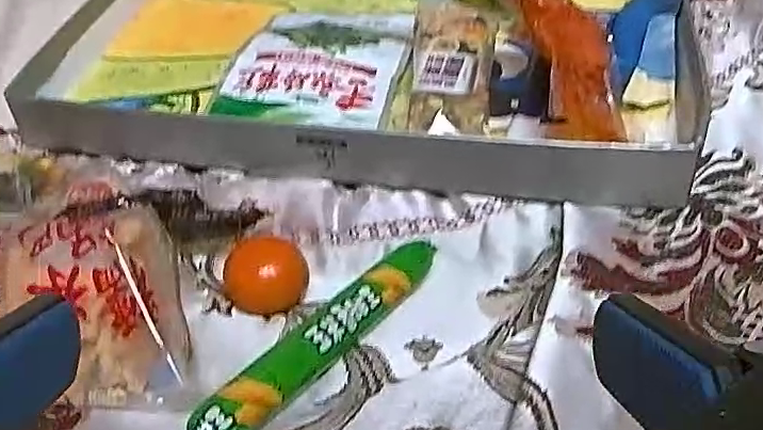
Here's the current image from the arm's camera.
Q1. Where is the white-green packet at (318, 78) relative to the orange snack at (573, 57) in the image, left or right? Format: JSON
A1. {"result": "left"}

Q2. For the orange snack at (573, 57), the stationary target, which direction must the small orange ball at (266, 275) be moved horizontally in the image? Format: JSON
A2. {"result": "right"}

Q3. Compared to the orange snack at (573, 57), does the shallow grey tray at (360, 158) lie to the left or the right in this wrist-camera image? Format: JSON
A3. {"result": "left"}

